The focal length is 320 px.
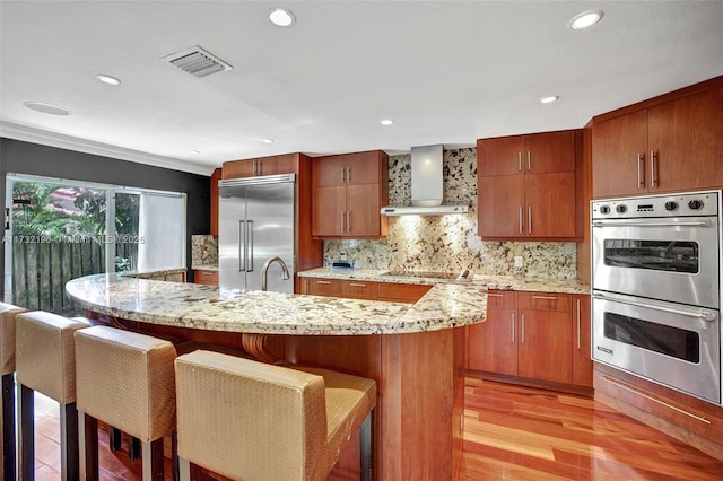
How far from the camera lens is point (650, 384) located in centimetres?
234

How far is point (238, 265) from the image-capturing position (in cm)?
416

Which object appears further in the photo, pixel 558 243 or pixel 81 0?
pixel 558 243

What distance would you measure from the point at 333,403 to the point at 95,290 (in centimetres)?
165

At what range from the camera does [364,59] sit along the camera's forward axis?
1.80 m

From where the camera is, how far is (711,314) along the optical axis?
200cm

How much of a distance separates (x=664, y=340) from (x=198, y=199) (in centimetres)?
560

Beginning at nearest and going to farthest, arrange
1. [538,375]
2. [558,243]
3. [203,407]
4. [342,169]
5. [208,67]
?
[203,407]
[208,67]
[538,375]
[558,243]
[342,169]

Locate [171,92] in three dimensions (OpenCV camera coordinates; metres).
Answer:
(-1.33, -1.04, 2.23)

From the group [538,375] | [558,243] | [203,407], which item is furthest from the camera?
[558,243]

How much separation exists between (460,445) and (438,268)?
2.17 m

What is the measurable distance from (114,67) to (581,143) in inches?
146

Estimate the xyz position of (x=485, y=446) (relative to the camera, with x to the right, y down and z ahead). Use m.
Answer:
(0.81, 1.34, 2.08)

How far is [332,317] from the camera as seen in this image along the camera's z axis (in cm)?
129

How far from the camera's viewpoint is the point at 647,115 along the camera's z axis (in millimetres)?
2350

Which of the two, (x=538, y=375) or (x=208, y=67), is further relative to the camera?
(x=538, y=375)

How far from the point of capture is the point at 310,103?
242 centimetres

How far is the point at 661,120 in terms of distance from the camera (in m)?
2.27

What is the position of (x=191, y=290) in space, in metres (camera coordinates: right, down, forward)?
(-1.02, 0.30, 1.90)

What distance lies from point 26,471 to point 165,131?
2.71 meters

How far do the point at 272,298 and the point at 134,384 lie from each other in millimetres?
680

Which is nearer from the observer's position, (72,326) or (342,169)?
(72,326)

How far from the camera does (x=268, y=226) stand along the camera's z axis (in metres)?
4.03
